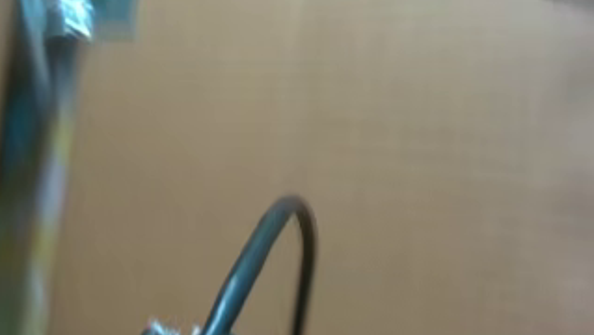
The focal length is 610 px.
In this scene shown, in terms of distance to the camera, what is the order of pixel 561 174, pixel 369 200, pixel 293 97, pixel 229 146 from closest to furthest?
pixel 561 174 → pixel 369 200 → pixel 293 97 → pixel 229 146

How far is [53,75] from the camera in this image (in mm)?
453

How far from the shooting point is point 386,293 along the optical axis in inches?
11.05

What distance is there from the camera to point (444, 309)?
0.872 ft

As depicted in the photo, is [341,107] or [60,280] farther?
[60,280]

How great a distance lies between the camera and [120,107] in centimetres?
39.7

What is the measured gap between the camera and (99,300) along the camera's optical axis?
15.61 inches

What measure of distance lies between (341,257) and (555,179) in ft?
0.323

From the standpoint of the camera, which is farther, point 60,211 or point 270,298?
point 60,211

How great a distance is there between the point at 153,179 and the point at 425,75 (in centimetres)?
18.1

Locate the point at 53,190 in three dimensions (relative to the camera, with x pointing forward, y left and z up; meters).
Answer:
(0.447, 0.189, -0.018)

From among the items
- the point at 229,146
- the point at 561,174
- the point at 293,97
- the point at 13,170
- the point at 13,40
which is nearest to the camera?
the point at 561,174

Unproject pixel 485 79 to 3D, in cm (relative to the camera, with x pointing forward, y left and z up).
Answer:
(25.9, -7.5, 3.6)

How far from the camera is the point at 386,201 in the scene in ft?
0.925

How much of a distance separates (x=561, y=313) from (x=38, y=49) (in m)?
0.387

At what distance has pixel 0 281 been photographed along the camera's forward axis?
17.72 inches

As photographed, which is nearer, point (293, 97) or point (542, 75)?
point (542, 75)

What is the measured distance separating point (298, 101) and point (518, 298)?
5.25 inches

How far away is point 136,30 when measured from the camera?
391mm

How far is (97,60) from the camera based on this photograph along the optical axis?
0.417 meters

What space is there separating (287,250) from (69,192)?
201 millimetres

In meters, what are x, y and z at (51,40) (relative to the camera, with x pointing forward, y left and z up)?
(0.449, 0.193, 0.100)

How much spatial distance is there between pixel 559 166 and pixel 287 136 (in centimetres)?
12.5
